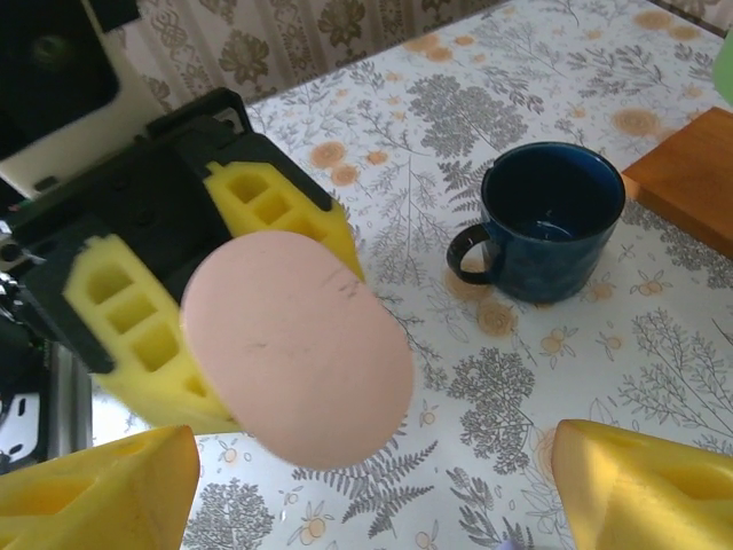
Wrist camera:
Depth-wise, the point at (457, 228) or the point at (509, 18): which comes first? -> point at (457, 228)
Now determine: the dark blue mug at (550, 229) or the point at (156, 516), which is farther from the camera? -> dark blue mug at (550, 229)
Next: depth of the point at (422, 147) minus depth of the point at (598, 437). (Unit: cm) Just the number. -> 38.0
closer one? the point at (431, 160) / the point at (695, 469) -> point at (695, 469)
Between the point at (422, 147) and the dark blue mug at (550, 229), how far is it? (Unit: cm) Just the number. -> 16.6
